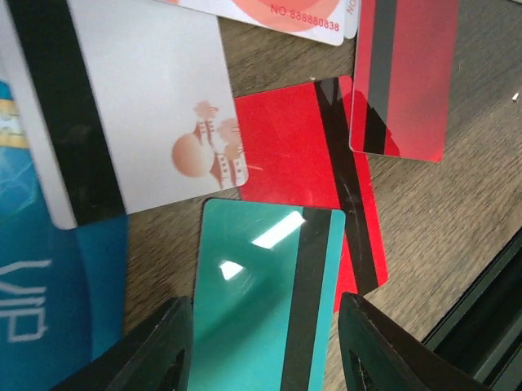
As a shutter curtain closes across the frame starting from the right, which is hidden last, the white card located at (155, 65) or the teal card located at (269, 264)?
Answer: the white card
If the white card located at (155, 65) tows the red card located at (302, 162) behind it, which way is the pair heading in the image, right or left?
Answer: left
